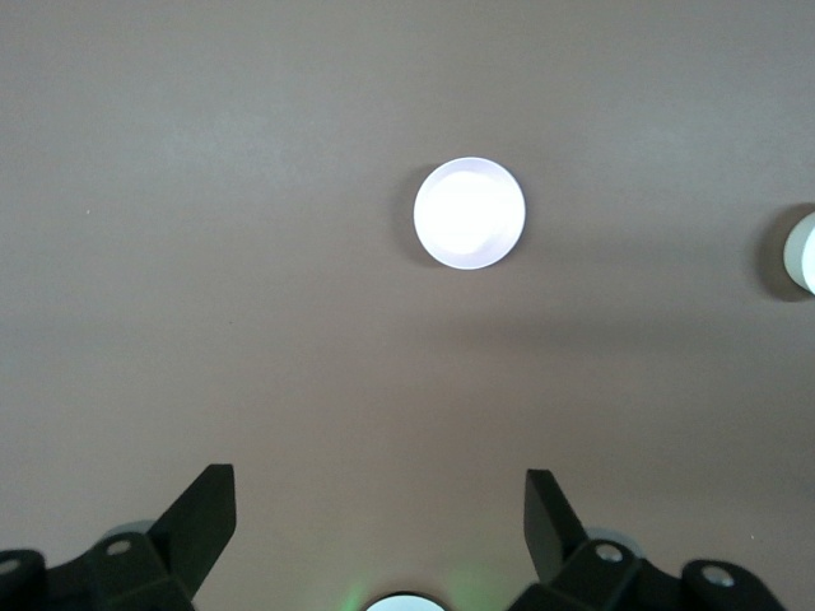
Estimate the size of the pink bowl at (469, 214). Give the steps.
Physical size ~ 12.5 cm
Edges: (429, 253), (509, 173)
Size in pixels = sqrt((509 - 429)**2 + (253 - 173)**2) = 113 px
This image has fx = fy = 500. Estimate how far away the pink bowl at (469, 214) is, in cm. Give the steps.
Distance = focal length * physical size / size in pixels = 500 * 12.5 / 113 = 55.3 cm
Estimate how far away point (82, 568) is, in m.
0.101
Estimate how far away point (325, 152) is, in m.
0.560
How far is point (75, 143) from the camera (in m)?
0.557
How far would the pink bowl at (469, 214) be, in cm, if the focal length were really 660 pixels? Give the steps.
Distance = focal length * physical size / size in pixels = 660 * 12.5 / 113 = 73.0 cm
